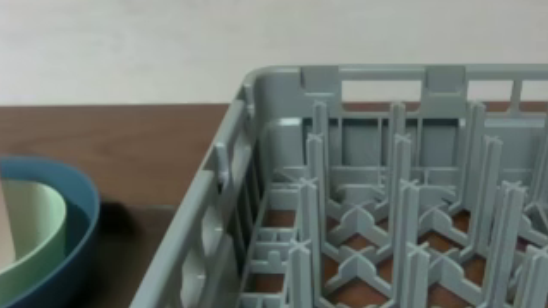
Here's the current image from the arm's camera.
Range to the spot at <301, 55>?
58.8 centimeters
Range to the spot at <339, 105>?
42.9 centimeters
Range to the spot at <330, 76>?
42.5 centimeters
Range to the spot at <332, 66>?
42.2 centimeters
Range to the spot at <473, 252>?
35.6 centimeters
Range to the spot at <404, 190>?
27.9 centimeters
